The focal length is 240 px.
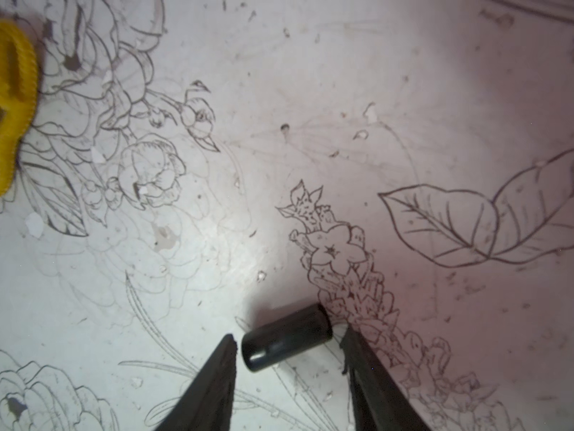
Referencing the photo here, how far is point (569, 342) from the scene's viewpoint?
0.081 metres

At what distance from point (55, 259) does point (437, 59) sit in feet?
0.591

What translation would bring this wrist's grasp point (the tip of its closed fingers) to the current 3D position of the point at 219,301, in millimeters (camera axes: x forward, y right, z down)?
(10, -29, -14)

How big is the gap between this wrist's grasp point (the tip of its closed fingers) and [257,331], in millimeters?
13

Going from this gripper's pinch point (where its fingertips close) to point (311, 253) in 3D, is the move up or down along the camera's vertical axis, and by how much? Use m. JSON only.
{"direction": "up", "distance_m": 0.035}

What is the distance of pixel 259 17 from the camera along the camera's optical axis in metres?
0.082

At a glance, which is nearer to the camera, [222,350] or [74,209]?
[222,350]

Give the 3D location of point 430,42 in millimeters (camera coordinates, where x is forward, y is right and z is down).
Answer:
(73, 44, -50)

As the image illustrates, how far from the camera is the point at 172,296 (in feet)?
0.361

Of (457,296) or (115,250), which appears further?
(115,250)

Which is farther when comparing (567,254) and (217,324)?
(217,324)

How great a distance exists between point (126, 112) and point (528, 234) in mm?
152

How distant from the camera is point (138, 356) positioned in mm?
121

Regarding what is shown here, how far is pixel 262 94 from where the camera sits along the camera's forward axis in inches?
3.40

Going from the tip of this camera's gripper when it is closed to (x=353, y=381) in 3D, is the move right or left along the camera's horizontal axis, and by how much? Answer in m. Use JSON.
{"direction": "right", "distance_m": 0.024}

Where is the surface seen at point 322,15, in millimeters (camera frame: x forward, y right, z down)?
(78, 12, -61)

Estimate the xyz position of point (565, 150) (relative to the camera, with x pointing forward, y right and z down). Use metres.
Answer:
(0.071, 0.084, -0.018)

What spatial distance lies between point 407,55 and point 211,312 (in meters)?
0.116

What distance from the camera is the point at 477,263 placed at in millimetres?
82

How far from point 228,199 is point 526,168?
10.0 cm

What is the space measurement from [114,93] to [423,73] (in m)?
0.115

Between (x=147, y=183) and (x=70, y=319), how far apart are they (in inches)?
3.31

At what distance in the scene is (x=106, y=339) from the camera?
0.124 m

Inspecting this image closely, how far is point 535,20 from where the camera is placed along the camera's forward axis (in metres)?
0.067

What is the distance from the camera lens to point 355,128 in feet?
0.269
